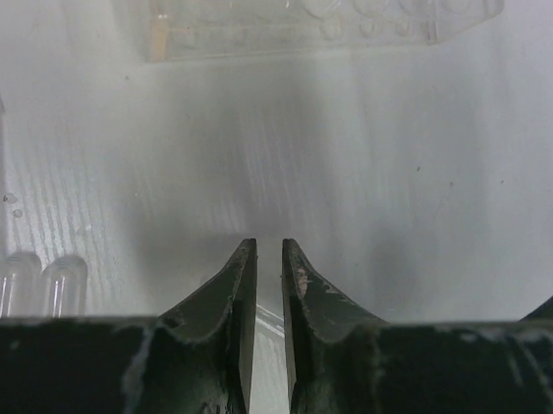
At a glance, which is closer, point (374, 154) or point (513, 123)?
point (374, 154)

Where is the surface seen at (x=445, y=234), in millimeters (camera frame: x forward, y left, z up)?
(186, -82, -13)

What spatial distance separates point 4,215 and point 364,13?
16.2 centimetres

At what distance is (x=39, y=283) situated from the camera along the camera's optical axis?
131 millimetres

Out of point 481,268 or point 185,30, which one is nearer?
point 185,30

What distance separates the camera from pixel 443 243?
18.6 centimetres

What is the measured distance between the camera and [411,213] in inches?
7.04

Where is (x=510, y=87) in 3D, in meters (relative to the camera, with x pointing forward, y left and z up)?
(0.195, -0.121, 0.062)

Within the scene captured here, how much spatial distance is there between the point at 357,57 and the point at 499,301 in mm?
144

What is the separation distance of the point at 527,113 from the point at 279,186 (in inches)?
5.68

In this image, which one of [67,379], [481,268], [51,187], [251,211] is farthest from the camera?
[481,268]

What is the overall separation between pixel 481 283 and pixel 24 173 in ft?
0.681

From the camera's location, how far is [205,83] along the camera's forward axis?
0.146m

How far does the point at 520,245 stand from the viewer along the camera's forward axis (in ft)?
0.662

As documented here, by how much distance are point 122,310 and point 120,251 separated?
0.86 inches

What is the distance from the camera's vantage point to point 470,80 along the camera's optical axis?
0.187m

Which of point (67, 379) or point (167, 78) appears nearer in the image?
point (67, 379)

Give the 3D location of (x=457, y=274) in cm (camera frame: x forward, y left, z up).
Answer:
(18.9, -8.9, -3.3)

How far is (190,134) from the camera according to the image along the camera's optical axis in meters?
0.145

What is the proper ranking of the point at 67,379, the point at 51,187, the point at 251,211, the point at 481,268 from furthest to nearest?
the point at 481,268, the point at 251,211, the point at 51,187, the point at 67,379

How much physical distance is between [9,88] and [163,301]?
91 mm

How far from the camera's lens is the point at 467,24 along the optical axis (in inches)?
7.27

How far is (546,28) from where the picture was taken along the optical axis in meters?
0.201
